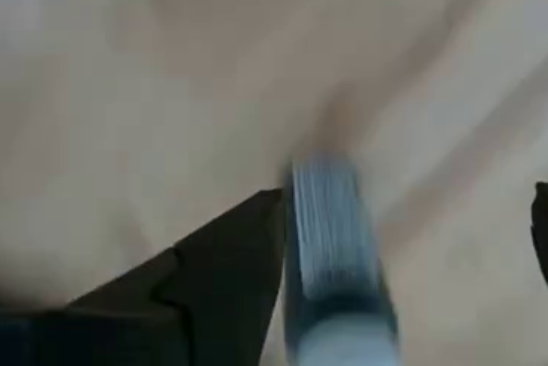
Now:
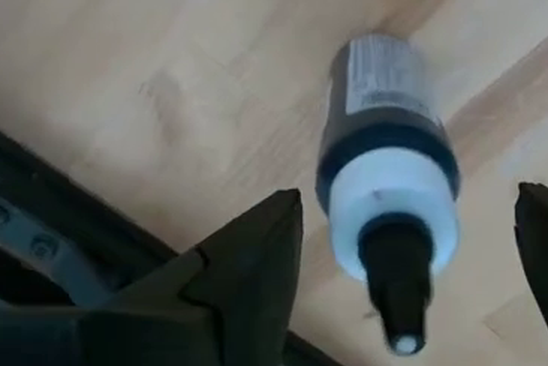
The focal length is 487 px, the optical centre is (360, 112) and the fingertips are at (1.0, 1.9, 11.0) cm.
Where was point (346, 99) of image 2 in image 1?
[299, 251]
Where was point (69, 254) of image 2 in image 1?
out of view
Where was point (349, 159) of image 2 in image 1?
[309, 327]
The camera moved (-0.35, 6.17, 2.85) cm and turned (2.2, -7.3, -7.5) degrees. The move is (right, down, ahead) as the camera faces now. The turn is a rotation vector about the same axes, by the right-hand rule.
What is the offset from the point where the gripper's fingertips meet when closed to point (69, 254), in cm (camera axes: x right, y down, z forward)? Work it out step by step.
Match in image 1: out of view, so can't triangulate
Depth ≈ 19.4 cm
Right of the camera = (x - centre x) * depth / focal length = (69 - 360) * 19.4 / 487 = -11.6 cm
Down from the camera = (y - centre y) * depth / focal length = (254 - 112) * 19.4 / 487 = 5.7 cm
Offset = (right, down, depth) - fingertips = (-11.6, 5.7, 19.4) - (1.0, 1.9, 11.0) = (-12.6, 3.8, 8.4) cm
If I closed now, would that point be between the fingertips? no
